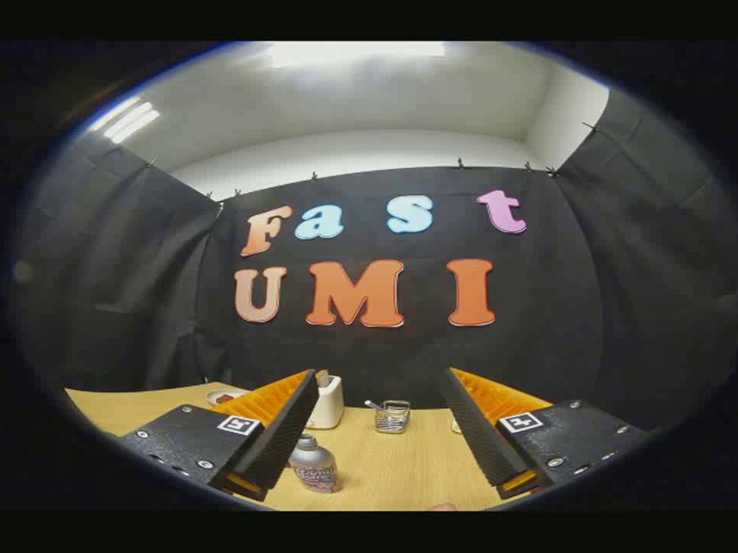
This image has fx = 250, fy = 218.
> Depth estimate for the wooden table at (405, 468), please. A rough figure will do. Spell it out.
thirty-nine centimetres
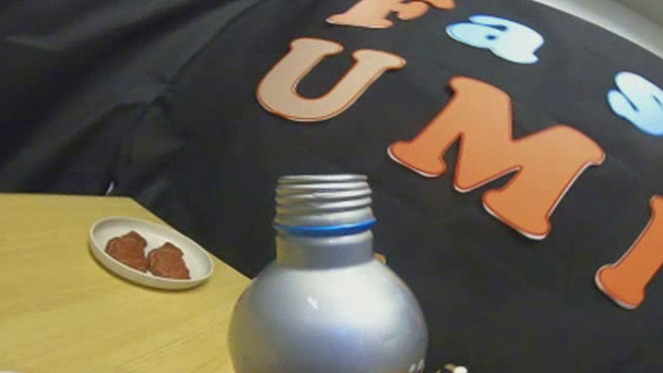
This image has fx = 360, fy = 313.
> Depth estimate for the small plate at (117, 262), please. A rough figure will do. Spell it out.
forty-three centimetres
